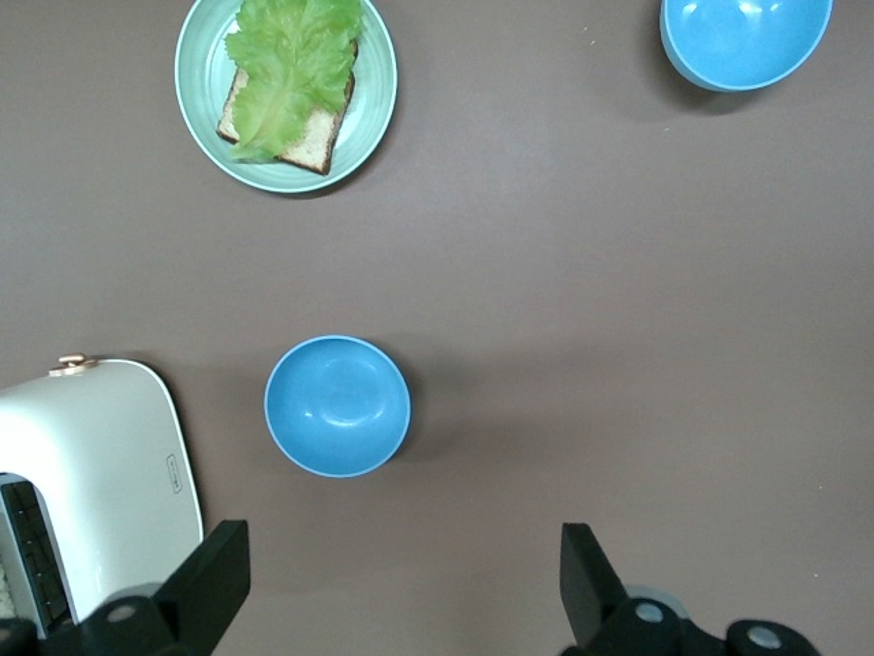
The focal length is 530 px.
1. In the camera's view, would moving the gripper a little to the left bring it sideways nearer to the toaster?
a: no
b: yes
b
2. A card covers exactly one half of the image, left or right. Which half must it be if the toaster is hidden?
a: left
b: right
a
